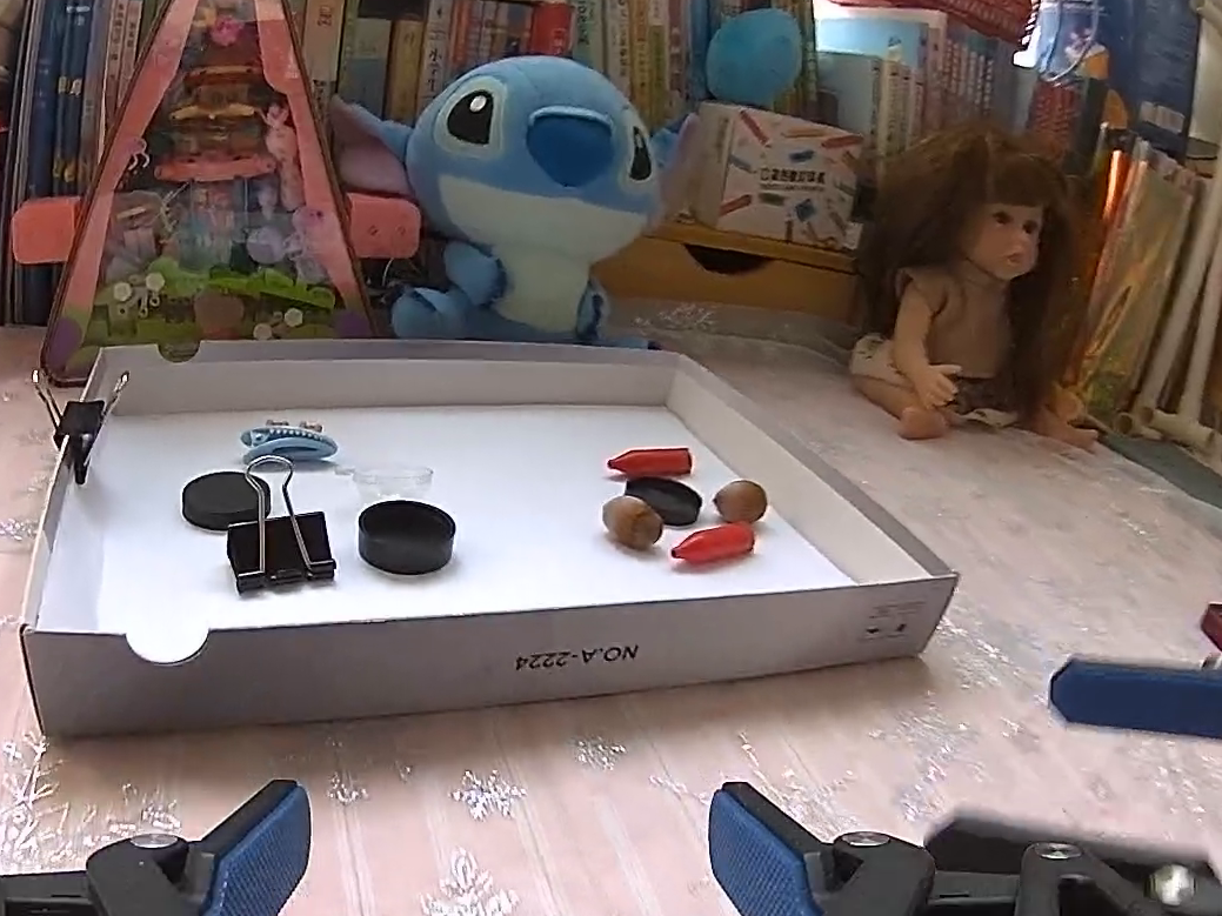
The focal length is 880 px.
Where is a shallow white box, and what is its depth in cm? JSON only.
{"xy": [112, 600], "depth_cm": 25.3}
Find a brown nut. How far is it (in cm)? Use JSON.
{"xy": [628, 520], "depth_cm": 32.7}
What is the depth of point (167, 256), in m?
0.41
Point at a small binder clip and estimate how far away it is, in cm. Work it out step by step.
Pixel: (275, 552)
Edges: (229, 529), (321, 513)
Apparent size = √((321 − 229)² + (529 − 513)²) = 93 px
Physical size ≈ 3.1 cm
Depth = focal length × physical size ÷ apparent size = 880 × 3.1 ÷ 93 = 29.3 cm
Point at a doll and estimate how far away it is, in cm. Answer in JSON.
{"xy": [968, 254], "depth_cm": 52.9}
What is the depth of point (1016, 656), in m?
0.32
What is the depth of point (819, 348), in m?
0.61
